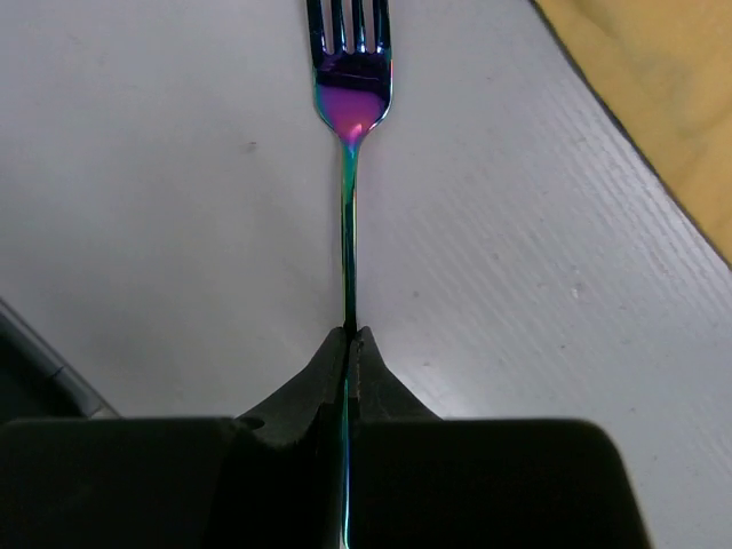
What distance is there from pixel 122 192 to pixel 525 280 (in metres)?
0.138

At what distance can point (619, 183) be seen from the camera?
0.133 meters

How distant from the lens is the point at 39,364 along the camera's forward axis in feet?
0.580

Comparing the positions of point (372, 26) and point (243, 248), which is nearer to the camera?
point (372, 26)

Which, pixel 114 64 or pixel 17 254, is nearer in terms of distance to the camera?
pixel 114 64

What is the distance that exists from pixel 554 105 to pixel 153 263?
5.53 inches

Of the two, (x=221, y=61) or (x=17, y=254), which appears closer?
(x=221, y=61)

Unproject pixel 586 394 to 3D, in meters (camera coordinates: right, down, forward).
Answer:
(0.075, 0.040, 0.154)

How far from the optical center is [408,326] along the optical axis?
15.5 cm

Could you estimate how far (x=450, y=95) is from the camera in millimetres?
132

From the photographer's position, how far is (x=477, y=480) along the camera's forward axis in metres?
0.031

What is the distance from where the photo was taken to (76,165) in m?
0.153

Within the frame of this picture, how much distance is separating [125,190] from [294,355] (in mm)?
81

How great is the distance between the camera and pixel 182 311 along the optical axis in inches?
6.44

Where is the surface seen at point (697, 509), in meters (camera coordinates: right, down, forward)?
(0.119, 0.084, 0.162)

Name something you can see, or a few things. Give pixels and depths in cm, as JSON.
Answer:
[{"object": "fork", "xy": [350, 109], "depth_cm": 13.2}]

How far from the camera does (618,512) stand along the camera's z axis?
2.9 centimetres

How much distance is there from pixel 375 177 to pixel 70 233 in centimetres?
11.2
